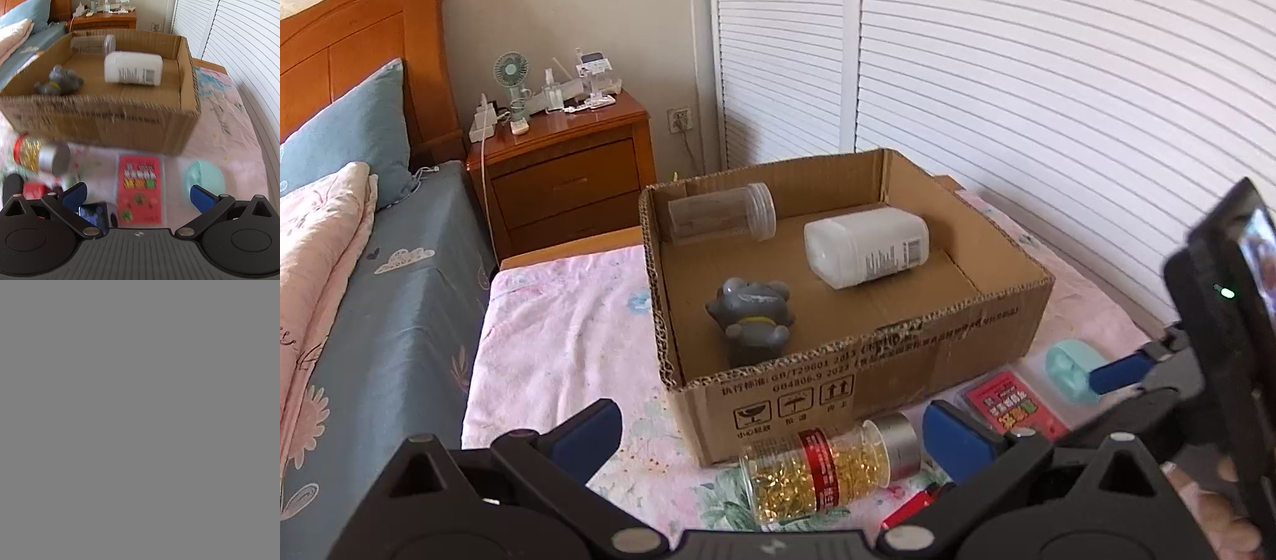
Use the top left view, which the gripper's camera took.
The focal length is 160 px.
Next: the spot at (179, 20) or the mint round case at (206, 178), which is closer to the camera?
Of the spot at (179, 20) and the mint round case at (206, 178), the shallower in depth is the mint round case at (206, 178).
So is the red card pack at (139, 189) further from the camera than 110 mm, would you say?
yep
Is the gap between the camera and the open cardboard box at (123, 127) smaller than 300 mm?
yep
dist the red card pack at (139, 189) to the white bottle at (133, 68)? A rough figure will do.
In the real scene, the red card pack at (139, 189) and the white bottle at (133, 68) are separated by 163 mm, point to point.
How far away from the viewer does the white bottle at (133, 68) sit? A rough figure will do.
Looking through the camera, the white bottle at (133, 68) is about 215 mm away.
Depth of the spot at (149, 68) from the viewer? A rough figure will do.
The spot at (149, 68) sits 213 mm from the camera.
